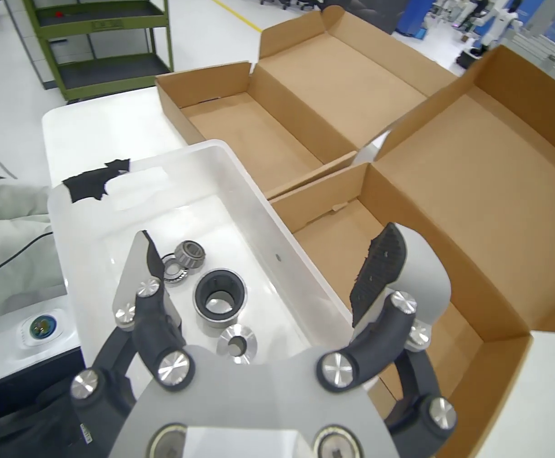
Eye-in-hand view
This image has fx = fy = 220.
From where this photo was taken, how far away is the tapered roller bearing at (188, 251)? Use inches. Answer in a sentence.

The camera's distance to the tapered roller bearing at (188, 251) comes out to 10.1 inches.

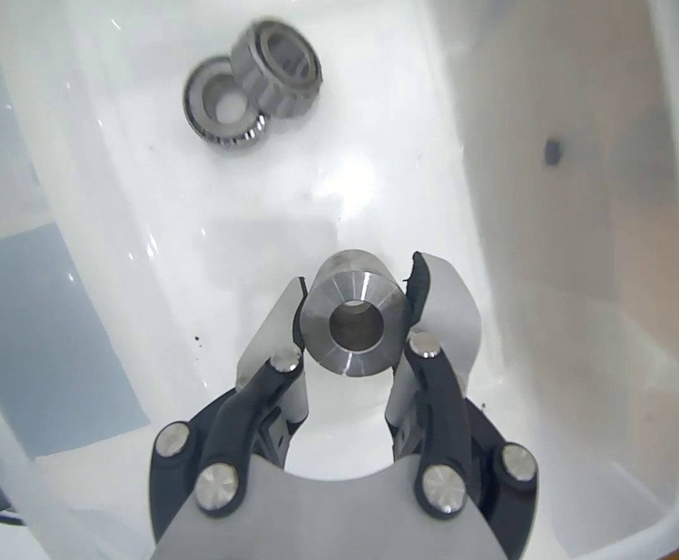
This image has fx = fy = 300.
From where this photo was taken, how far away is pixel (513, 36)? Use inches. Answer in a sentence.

The camera's distance to pixel (513, 36) comes out to 3.9 inches.

